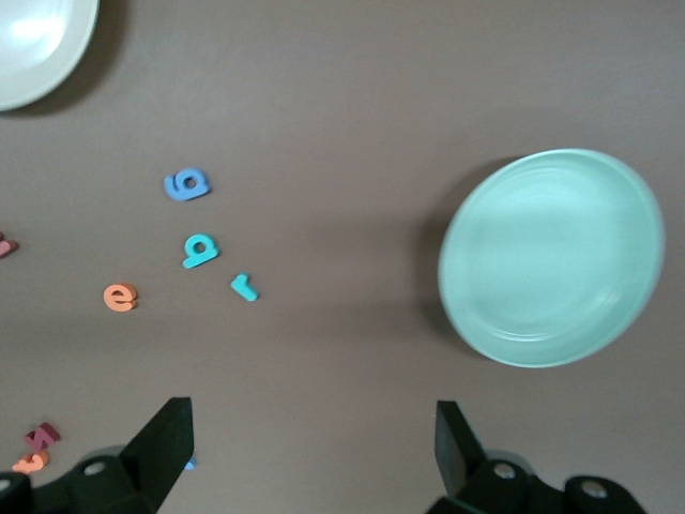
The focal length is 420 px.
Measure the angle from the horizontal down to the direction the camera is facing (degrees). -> 76
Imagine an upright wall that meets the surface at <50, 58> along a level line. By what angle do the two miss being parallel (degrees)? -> 61
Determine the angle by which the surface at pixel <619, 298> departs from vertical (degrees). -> 57
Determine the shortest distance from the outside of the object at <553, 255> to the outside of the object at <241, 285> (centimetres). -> 16.1
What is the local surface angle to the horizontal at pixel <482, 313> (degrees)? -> 13
